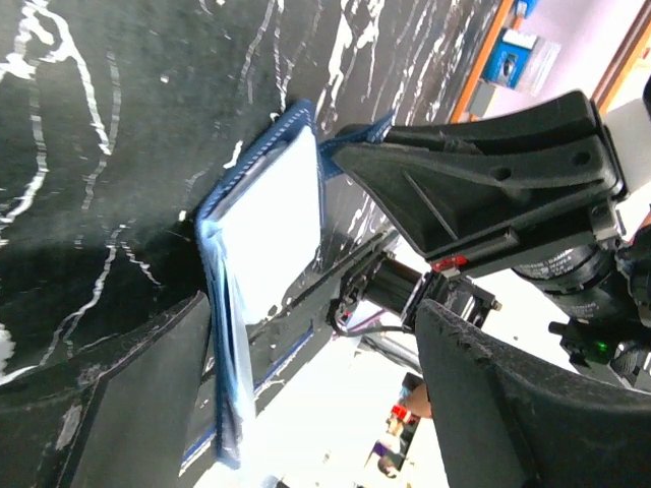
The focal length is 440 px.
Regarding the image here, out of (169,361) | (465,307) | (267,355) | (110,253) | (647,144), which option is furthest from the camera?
(465,307)

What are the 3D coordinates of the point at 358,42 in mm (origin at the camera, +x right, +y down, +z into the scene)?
(17, -105, 230)

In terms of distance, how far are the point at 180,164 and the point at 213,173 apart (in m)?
0.021

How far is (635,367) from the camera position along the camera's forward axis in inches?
11.29

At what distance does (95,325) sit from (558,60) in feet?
2.108

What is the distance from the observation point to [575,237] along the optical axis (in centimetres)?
20.8

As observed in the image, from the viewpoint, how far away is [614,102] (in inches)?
21.30

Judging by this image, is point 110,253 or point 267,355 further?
point 267,355

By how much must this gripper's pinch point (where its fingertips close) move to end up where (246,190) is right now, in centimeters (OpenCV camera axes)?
(-2.6, -4.1, 2.8)

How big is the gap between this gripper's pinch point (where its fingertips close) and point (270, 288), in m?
0.093

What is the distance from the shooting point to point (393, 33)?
26.8 cm

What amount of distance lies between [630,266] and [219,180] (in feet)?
0.740

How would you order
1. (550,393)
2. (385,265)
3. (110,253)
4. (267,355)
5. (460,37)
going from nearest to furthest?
(550,393)
(110,253)
(267,355)
(460,37)
(385,265)

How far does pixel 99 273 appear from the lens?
0.445 feet

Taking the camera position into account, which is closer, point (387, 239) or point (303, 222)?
point (303, 222)

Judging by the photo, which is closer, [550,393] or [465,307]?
[550,393]

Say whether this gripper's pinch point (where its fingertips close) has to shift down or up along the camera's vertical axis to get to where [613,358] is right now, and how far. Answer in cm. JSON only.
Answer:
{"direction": "down", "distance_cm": 5.4}

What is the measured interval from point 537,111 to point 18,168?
21.8cm

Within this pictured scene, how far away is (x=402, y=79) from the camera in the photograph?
0.326 meters

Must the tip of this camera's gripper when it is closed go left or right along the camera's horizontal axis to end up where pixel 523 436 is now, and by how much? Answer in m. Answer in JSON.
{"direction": "right", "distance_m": 0.038}

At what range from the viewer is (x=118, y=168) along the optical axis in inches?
4.87

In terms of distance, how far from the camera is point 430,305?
0.132m

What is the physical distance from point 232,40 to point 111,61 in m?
0.047

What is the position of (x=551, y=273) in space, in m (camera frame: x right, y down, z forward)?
(0.127, 0.017, 0.248)

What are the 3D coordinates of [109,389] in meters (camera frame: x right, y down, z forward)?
(-0.039, 0.026, 0.077)

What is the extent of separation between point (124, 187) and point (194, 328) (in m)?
0.047

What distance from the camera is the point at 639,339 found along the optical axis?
277mm
